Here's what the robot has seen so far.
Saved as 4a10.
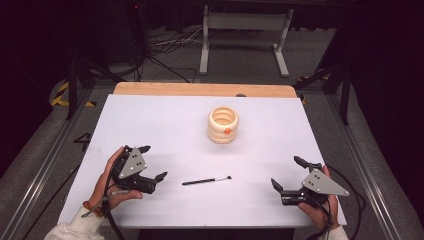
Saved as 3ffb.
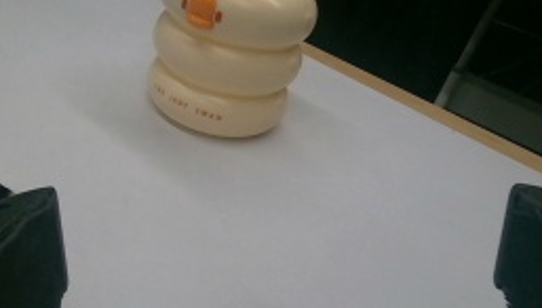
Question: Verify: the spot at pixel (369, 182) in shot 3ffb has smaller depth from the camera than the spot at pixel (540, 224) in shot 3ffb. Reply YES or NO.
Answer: NO

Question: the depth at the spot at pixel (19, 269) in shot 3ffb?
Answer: roughly 6.8 cm

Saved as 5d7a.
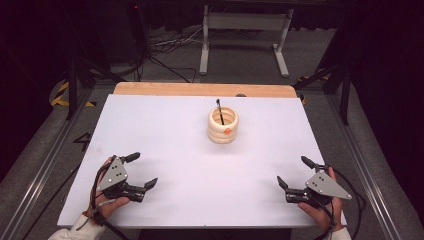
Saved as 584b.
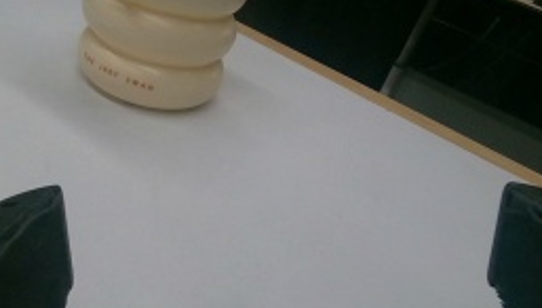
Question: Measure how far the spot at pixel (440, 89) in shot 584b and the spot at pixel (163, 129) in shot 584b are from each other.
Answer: roughly 159.3 cm

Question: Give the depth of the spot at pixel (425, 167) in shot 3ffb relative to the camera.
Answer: roughly 36.5 cm

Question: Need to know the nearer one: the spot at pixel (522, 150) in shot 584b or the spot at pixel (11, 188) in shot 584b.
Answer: the spot at pixel (11, 188) in shot 584b

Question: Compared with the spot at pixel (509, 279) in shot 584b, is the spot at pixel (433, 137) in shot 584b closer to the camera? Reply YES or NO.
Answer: NO

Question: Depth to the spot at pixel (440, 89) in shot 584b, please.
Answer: roughly 171.7 cm

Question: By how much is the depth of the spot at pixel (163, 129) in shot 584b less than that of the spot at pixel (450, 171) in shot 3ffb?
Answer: 7.9 cm

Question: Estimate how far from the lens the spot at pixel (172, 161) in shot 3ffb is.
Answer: roughly 27.9 cm

